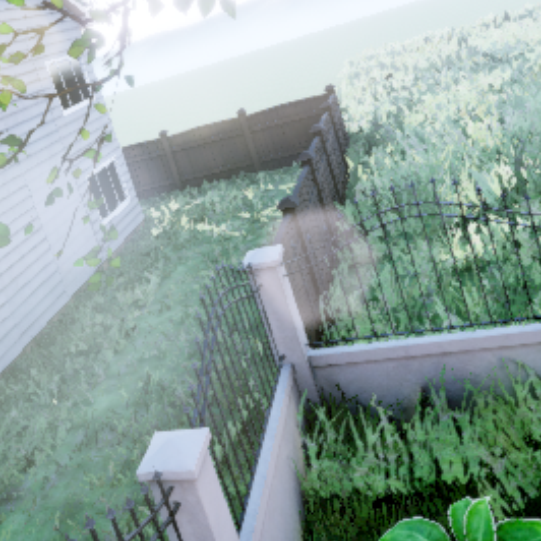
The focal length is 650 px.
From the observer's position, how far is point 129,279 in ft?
47.6

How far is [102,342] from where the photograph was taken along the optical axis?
11.8 metres

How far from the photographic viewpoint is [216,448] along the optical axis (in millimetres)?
8351

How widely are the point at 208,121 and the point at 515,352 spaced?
30160mm

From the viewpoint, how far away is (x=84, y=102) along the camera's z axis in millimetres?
16119

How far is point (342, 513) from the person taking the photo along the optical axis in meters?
7.63

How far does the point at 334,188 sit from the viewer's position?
1485 cm

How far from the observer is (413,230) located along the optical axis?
13.4 metres

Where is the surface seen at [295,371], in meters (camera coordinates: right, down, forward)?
(0.22, 1.10, 8.22)

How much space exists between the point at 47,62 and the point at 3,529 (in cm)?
1060

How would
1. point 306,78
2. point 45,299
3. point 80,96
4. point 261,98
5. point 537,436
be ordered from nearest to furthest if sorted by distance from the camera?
point 537,436 < point 45,299 < point 80,96 < point 261,98 < point 306,78

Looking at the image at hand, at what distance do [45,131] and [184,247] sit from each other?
4345 millimetres

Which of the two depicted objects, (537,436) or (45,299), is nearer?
(537,436)

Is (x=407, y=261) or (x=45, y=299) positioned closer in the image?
(x=407, y=261)

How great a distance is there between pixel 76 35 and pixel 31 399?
32.9 feet

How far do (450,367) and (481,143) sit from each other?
32.4 ft

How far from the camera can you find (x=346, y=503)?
740 centimetres

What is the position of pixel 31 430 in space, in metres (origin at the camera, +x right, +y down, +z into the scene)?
(-3.67, 2.37, 10.03)

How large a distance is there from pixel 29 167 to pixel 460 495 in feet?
32.9

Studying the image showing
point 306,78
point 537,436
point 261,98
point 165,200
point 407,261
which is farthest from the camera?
point 306,78

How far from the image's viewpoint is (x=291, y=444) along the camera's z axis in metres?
7.62

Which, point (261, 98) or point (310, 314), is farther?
point (261, 98)

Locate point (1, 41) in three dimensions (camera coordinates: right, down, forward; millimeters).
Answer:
(-5846, -4952, 12803)
